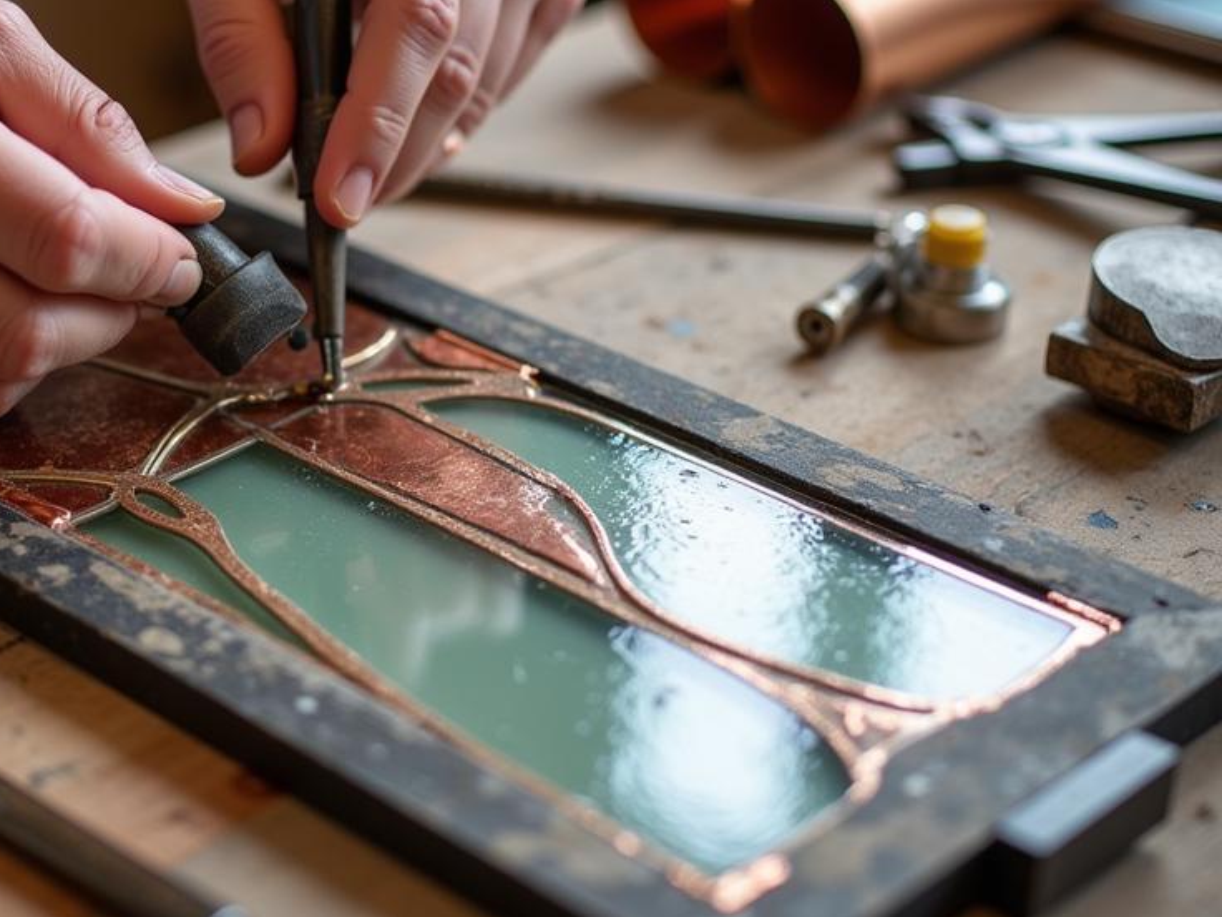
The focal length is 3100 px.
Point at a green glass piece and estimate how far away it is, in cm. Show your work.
Location: (513, 660)
Edge pixels: (181, 487), (814, 813)
Size in pixels = √((814 − 181)² + (813 − 487)²) = 712 px
Physical size ≈ 14.8 cm
Depth = focal length × physical size / size in pixels = 3100 × 14.8 / 712 = 64.4 cm
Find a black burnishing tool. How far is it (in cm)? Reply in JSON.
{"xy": [319, 30], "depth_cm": 75.7}
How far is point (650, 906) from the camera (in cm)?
57.8
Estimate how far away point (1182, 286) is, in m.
0.742
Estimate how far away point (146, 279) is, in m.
0.698
